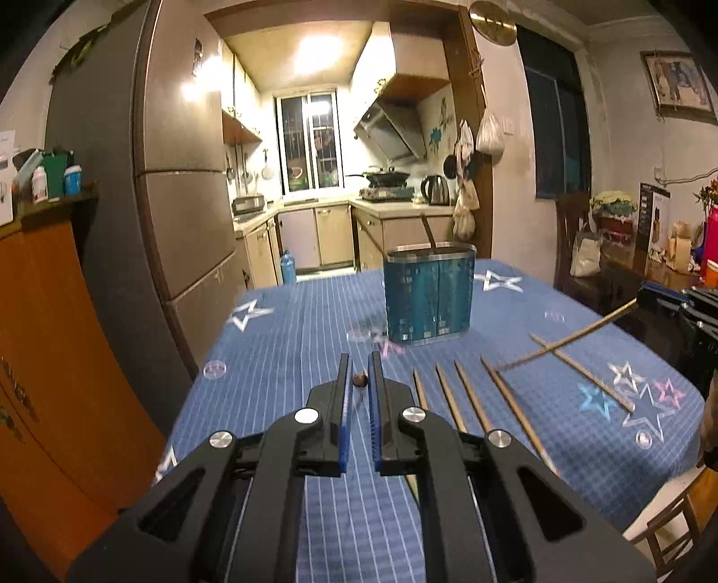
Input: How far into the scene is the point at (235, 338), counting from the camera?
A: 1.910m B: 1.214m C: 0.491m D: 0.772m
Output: C
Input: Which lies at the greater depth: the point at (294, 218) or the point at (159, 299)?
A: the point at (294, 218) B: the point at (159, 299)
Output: A
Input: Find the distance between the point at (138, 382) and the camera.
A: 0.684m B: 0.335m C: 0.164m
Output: A
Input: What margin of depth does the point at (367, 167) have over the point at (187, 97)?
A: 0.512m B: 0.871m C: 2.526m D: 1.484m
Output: C
